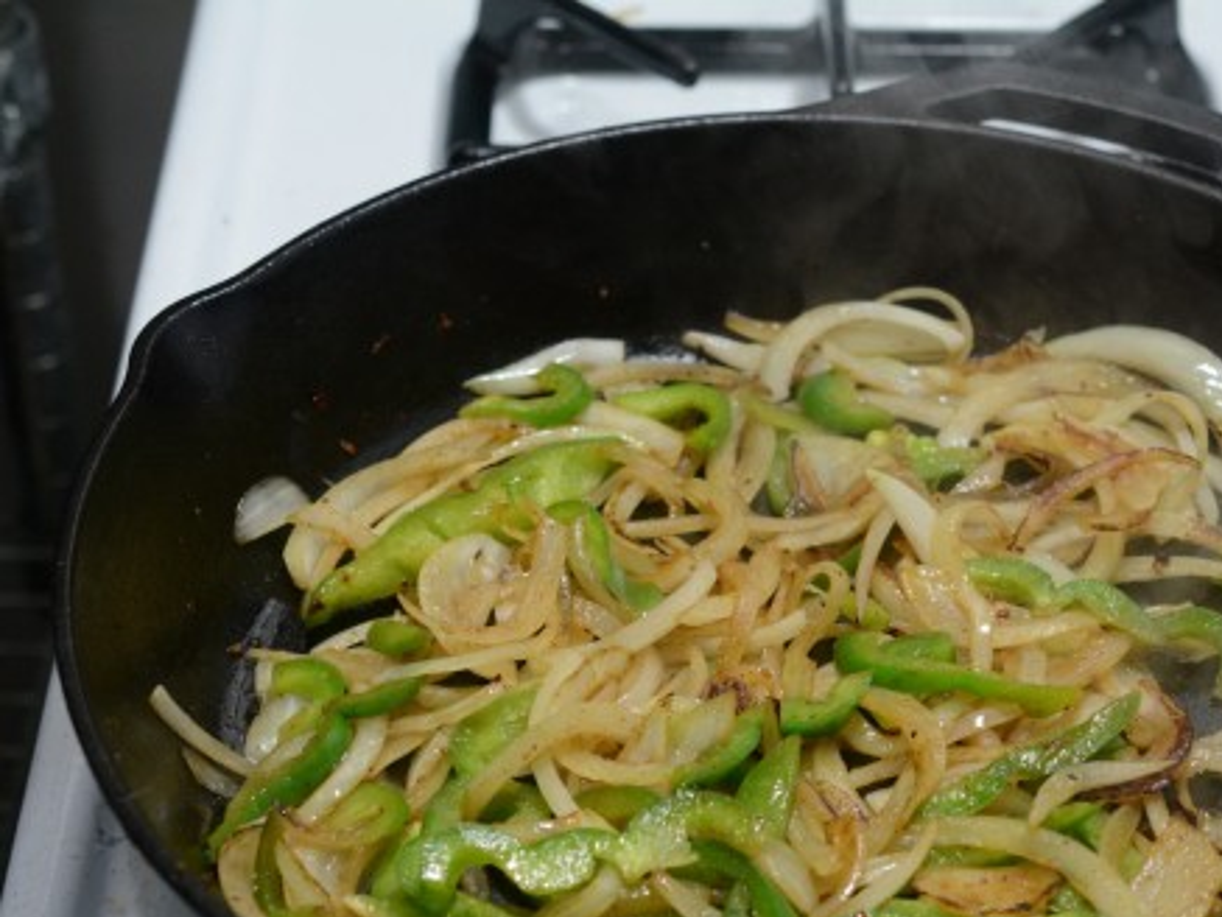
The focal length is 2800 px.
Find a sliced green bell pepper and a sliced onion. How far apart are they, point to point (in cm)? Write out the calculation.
Sliced green bell pepper: at (462, 521), depth ≈ 57.0 cm
Sliced onion: at (1178, 376), depth ≈ 61.1 cm
Difference in the image plane ≈ 15.4 cm
Depth difference = 61.1 - 57.0 = 4.1 cm
Total distance = √(difference in the image plane² + depth difference²) = √(15.4² + 4.1²) = 15.9 cm
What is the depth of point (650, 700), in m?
0.544
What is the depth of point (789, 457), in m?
0.598
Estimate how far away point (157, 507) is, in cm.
54.8
